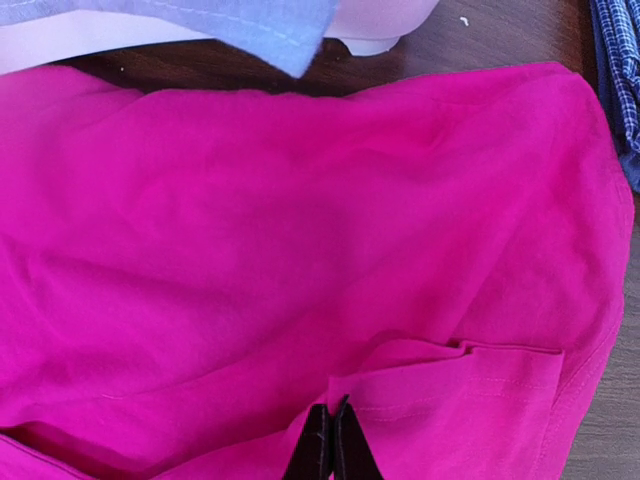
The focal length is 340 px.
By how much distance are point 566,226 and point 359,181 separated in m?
0.10

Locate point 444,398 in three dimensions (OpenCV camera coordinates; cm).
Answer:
(4.9, 6.6, 12.2)

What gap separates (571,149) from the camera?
12.5 cm

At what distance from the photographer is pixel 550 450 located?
11.5cm

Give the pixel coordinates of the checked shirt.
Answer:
(615, 60)

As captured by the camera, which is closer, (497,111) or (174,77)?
(497,111)

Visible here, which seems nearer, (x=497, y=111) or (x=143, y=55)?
(x=497, y=111)

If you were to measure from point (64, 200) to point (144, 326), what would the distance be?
2.87 inches

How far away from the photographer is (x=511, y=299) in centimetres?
12.5

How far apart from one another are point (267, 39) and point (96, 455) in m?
0.20

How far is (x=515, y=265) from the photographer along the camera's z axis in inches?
4.99

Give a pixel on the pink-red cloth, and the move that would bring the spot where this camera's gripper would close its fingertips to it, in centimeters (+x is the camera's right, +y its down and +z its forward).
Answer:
(251, 230), offset (-2.8, -5.7, 2.7)

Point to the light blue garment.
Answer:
(201, 20)

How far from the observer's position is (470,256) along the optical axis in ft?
0.38

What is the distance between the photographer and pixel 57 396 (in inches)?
4.41

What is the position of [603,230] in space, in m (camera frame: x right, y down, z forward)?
(0.124, -0.003, 0.115)

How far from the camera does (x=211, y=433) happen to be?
12.6cm

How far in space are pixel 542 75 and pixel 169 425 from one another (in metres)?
0.24

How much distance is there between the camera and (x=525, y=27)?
148 mm
